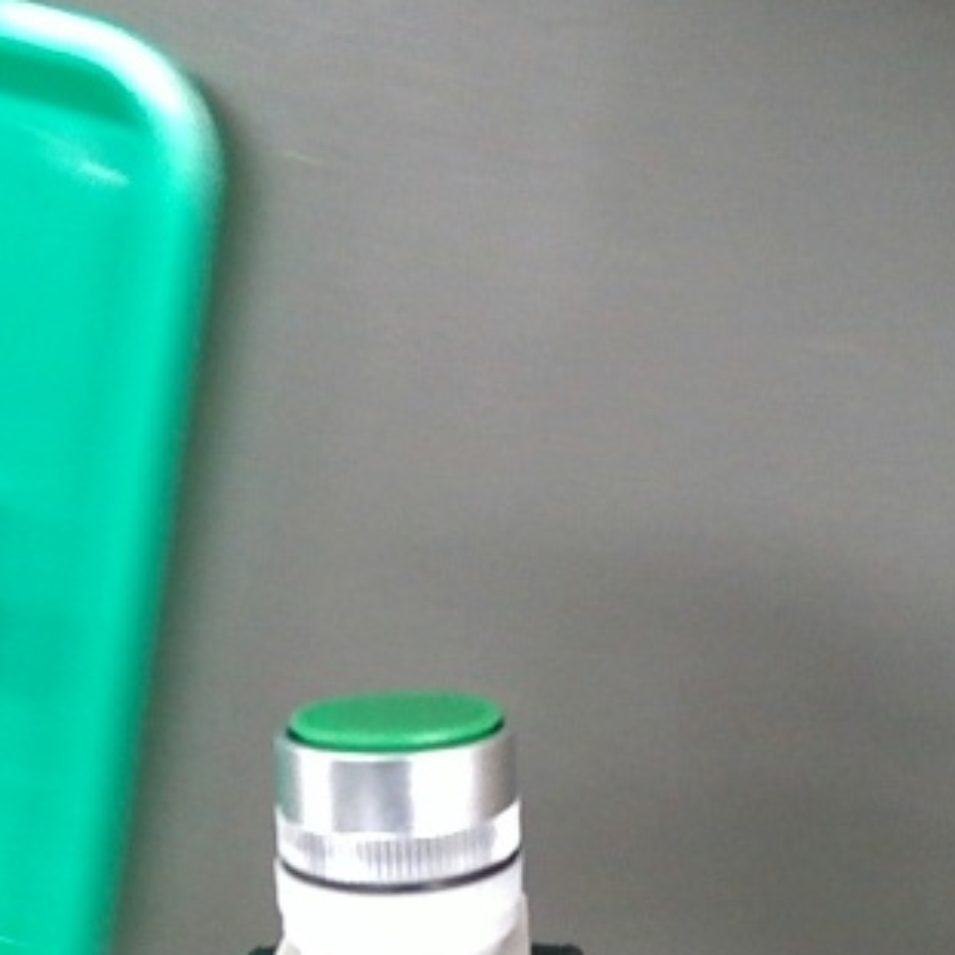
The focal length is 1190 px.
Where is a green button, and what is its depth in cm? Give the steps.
Location: (382, 720)
Opposite edges: (290, 721), (502, 721)
Size in pixels = 502 - 290 = 212 px
Physical size ≈ 2.6 cm
Depth = focal length * physical size / size in pixels = 1190 * 2.6 / 212 = 14.6 cm
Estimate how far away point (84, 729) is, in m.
0.378
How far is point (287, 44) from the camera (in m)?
0.343
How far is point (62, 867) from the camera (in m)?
0.392
